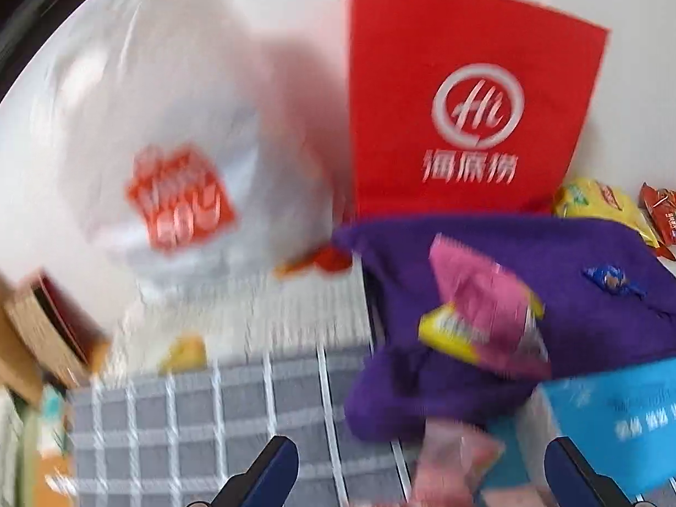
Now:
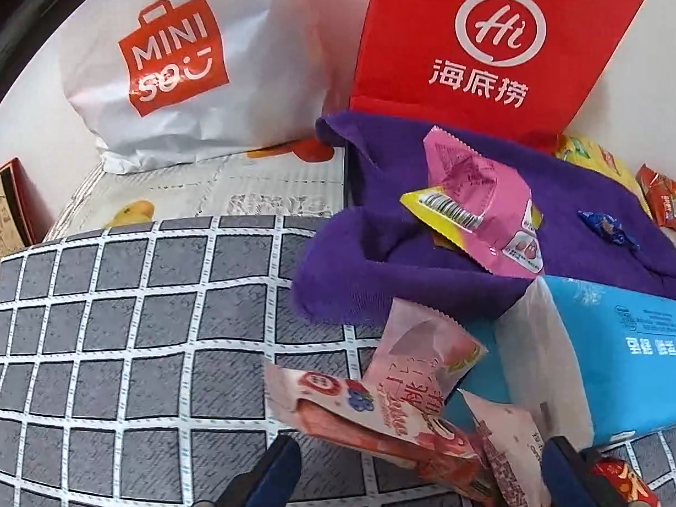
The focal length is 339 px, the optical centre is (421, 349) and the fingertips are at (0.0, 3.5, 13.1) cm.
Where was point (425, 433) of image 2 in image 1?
out of view
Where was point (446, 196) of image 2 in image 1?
[457, 313]
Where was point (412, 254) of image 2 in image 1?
[437, 366]
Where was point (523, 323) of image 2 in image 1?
[532, 423]
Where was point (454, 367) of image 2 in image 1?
[480, 468]
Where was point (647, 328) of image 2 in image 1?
[637, 406]
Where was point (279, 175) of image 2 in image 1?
[308, 296]
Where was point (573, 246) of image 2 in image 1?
[580, 310]
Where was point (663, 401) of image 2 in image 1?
[656, 468]
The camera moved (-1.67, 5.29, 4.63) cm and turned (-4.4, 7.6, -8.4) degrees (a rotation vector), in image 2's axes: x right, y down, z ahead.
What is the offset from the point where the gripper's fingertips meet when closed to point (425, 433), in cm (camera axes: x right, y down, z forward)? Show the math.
Same point in image 1: out of view, so can't triangulate
Depth ≈ 11.6 cm
Right of the camera = (x - centre x) * depth / focal length = (425 - 421) * 11.6 / 339 = 0.1 cm
Down from the camera = (y - centre y) * depth / focal length = (433 - 349) * 11.6 / 339 = 2.9 cm
From the fingertips = (right, down, depth) - fingertips = (0.1, 2.9, 11.6) - (0.0, 3.5, 13.1) = (0.1, -0.6, -1.5) cm
Between the fingers? yes
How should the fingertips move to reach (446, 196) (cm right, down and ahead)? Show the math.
Same point in image 1: (457, 313)
Lens distortion: too large to triangulate
Depth ≈ 18.9 cm
Right of the camera ≈ 1.5 cm
Down from the camera ≈ -9.2 cm
From the fingertips = (right, down, depth) - fingertips = (1.5, -9.2, 18.9) - (0.0, 3.5, 13.1) = (1.5, -12.7, 5.8) cm
Between the fingers? no
